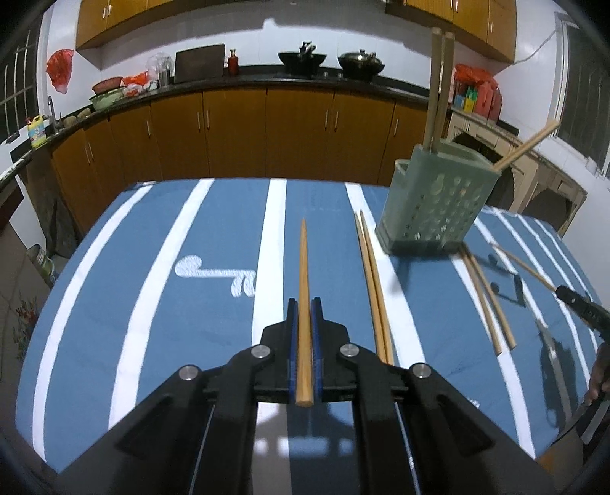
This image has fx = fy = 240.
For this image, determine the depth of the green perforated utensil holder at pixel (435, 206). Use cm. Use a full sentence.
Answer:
From the lens, the green perforated utensil holder at pixel (435, 206) is about 23.8 cm away.
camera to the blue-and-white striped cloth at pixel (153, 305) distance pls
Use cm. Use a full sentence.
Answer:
The picture puts the blue-and-white striped cloth at pixel (153, 305) at a depth of 20.5 cm.
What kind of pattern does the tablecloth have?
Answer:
Blue and white stripes
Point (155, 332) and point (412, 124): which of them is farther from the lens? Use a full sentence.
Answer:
Between point (412, 124) and point (155, 332), the one that lies farther from the camera is point (412, 124).
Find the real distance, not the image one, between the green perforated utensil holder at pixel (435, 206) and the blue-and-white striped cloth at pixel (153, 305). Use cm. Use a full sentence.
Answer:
The real-world distance between the green perforated utensil holder at pixel (435, 206) and the blue-and-white striped cloth at pixel (153, 305) is approximately 33.1 cm.
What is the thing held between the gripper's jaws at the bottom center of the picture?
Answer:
It is a wooden chopstick.
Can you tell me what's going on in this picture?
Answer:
In a kitchen with wooden cabinets, a black gripper holds a wooden chopstick over a cloth-covered table where more chopsticks lie near a perforated holder.
